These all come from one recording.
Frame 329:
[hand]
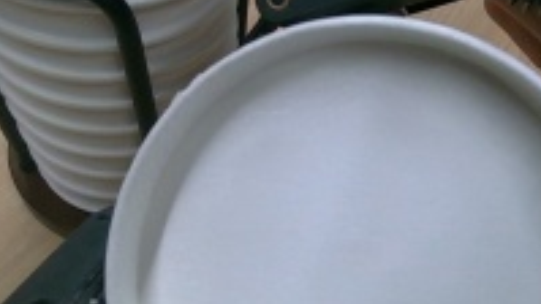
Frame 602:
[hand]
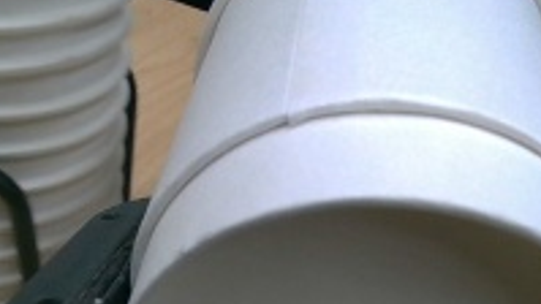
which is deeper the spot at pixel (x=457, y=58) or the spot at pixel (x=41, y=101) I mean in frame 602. The spot at pixel (x=41, y=101) is further.
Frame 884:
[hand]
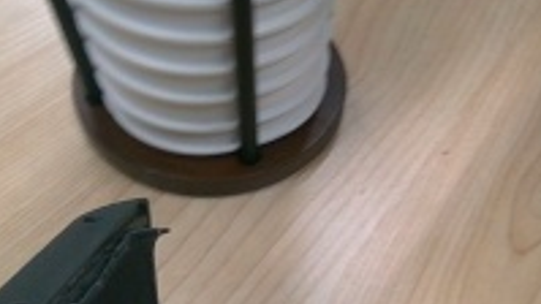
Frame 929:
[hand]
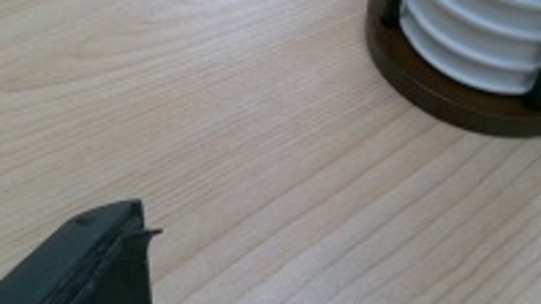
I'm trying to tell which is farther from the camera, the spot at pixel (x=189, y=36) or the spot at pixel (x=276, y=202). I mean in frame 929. It would be the spot at pixel (x=189, y=36).
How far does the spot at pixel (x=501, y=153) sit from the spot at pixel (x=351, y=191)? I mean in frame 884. Around 0.07 m, point to point.
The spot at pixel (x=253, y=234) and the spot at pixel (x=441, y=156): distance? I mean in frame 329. Around 0.03 m.
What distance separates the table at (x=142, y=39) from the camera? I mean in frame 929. Looks like 0.25 m.
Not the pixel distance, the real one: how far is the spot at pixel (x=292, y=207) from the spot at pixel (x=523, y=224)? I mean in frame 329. roughly 0.03 m
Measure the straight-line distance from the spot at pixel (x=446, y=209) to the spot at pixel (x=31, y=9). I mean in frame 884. They're about 0.20 m apart.
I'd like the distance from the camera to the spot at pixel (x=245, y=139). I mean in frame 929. 0.22 m or so.
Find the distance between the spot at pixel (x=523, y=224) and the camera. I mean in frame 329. I'd estimate 0.07 m.
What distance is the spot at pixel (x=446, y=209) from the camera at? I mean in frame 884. The camera is 0.21 m from the spot at pixel (x=446, y=209).
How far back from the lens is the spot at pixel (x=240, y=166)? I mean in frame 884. Close to 0.21 m.
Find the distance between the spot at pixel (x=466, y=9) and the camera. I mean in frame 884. 0.29 m from the camera.
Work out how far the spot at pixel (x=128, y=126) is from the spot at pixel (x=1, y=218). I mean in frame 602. Just about 0.07 m.
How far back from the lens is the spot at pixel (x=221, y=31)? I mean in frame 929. It's about 0.25 m away.
